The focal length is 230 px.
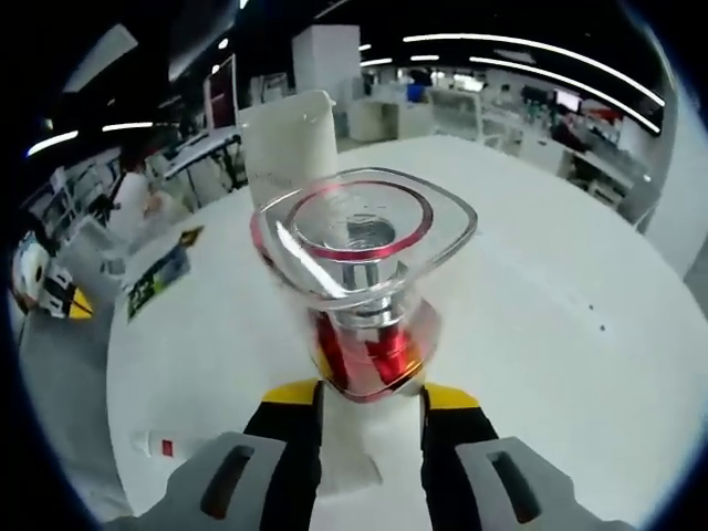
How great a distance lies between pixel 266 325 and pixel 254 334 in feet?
0.050

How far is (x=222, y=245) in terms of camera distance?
32.6 cm

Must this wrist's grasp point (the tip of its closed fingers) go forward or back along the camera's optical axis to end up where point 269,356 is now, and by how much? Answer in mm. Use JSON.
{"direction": "forward", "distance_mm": 67}

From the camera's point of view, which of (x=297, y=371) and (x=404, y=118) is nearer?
(x=297, y=371)

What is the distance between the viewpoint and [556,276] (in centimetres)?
24.4

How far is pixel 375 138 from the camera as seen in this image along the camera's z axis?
3.116m

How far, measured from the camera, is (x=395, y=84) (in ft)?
7.418

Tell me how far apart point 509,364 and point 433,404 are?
139mm

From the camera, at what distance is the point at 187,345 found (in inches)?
7.83

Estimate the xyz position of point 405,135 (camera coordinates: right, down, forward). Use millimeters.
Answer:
(443, -1689, 2413)

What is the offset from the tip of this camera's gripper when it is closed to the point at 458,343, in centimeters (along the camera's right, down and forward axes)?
(7.1, 0.5, 6.9)

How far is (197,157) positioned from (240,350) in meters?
0.546

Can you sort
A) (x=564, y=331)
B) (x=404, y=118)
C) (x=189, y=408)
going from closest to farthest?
(x=189, y=408) < (x=564, y=331) < (x=404, y=118)

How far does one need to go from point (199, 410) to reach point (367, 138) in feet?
12.073

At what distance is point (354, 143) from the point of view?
3139mm

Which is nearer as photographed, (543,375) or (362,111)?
(543,375)

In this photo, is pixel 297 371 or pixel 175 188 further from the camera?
pixel 175 188

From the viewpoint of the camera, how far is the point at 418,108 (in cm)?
201.5

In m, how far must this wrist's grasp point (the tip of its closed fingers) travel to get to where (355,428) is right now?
0.067

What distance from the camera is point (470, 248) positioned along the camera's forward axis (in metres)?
0.286

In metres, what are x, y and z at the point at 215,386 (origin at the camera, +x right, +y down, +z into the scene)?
(-0.145, 0.104, 0.170)

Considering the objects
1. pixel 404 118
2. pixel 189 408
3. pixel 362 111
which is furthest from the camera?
pixel 362 111

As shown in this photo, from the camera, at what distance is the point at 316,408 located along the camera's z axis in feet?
0.256

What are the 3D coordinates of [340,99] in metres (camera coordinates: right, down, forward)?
(-0.466, -2.946, 3.044)

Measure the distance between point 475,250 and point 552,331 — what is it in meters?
0.144

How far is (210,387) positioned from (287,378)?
83 mm

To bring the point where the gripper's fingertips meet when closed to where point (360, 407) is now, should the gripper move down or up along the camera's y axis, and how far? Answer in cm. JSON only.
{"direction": "down", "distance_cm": 4.6}
